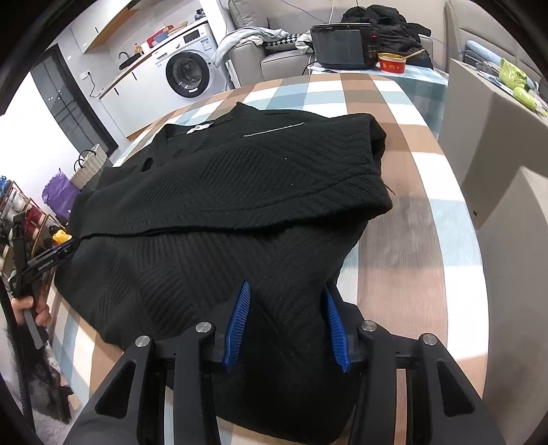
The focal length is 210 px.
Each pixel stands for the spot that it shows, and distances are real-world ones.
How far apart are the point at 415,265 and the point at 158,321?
17.5cm

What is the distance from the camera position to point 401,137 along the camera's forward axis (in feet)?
0.585

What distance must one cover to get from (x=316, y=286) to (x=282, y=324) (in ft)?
0.086

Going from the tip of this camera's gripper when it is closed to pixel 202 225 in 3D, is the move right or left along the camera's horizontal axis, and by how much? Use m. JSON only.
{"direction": "left", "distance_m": 0.056}

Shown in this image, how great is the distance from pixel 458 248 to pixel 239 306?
5.68 inches

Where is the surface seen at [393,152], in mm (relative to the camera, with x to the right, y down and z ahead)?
(107, -79, 168)

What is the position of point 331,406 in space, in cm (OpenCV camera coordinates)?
(2.7, 9.0, 8.2)

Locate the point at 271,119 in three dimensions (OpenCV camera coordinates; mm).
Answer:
(-12, -152, 247)

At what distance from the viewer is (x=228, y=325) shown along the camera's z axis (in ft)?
0.250

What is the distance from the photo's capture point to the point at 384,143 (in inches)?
6.94

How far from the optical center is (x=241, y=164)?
5.93 inches

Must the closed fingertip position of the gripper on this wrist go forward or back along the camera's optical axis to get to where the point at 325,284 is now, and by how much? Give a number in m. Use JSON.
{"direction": "back", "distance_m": 0.023}

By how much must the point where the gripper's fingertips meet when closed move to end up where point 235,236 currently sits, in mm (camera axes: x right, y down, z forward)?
(-31, -36, 8)

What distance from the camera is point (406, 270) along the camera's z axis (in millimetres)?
112

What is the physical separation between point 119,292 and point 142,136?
1.810ft

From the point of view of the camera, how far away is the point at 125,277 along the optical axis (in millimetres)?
150

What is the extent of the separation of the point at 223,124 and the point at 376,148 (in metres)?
0.229

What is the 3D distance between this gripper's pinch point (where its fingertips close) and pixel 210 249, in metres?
0.056

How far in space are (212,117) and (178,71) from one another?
185.9cm

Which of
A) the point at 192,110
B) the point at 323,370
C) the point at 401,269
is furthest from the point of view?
the point at 192,110

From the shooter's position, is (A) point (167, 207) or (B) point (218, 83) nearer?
(A) point (167, 207)

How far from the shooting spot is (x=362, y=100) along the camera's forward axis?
24.8cm

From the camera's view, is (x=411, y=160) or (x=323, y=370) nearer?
(x=323, y=370)

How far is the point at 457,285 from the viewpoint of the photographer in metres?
0.095

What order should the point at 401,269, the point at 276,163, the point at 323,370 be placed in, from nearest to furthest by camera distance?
the point at 323,370
the point at 401,269
the point at 276,163

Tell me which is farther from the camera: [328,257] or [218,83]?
[218,83]

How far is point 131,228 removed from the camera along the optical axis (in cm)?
17.1
